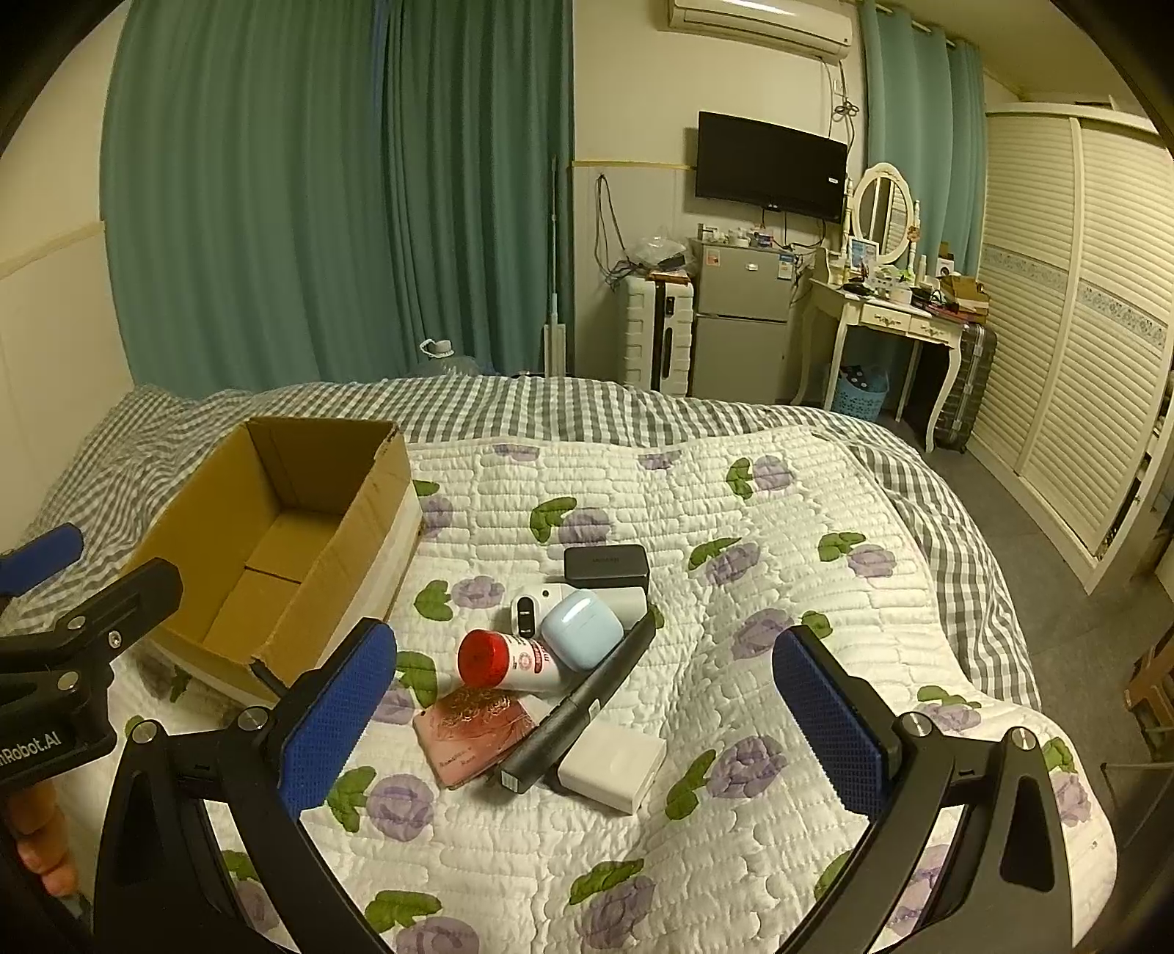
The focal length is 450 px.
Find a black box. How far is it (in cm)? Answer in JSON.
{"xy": [606, 566], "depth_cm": 34.8}
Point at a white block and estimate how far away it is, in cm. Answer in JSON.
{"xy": [613, 764], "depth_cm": 23.2}
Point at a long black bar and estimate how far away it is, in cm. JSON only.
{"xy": [580, 709], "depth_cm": 24.4}
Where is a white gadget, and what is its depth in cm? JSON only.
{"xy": [540, 602], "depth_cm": 30.4}
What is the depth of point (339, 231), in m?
1.422
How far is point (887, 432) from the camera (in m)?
0.552
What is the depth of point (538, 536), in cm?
39.8
